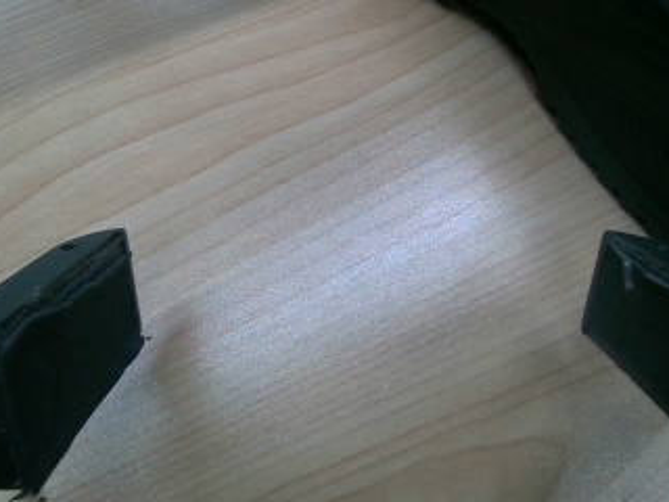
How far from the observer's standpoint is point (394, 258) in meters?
0.114

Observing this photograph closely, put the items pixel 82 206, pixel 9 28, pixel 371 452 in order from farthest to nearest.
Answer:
pixel 9 28
pixel 82 206
pixel 371 452

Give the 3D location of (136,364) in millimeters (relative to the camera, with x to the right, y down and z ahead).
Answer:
(-45, 26, 103)

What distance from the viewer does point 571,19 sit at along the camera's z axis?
112 millimetres

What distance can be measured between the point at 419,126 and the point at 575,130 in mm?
43

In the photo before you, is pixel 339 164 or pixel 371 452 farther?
pixel 339 164

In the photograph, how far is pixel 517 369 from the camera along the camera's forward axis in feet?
0.340

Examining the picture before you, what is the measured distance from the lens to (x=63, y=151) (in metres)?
0.126

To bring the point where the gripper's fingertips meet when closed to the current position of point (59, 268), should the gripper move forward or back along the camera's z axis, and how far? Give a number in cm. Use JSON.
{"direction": "back", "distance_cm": 4.1}

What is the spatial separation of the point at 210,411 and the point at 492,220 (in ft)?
0.273

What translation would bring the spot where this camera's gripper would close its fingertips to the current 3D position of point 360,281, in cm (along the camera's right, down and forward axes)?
(-0.3, 0.5, 0.0)

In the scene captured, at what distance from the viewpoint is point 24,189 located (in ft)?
0.398

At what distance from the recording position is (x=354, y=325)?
0.107m

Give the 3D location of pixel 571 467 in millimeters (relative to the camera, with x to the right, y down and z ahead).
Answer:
(50, 46, 96)

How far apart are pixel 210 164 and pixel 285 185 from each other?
0.072ft

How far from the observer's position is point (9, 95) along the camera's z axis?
134 mm

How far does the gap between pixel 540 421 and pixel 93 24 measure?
17.2cm

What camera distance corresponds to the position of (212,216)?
0.118m

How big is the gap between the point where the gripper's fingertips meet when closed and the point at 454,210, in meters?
0.027

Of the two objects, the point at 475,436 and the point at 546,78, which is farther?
the point at 546,78

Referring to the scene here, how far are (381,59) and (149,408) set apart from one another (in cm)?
11.6

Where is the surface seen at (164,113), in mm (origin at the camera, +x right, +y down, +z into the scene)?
(-49, -40, 131)

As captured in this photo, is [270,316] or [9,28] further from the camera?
[9,28]

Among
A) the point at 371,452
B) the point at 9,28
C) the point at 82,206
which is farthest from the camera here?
the point at 9,28

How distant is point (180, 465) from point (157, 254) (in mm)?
50

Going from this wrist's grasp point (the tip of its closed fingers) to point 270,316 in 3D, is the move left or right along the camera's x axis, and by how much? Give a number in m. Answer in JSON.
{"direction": "left", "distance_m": 0.025}

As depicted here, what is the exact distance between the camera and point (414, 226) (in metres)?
0.118
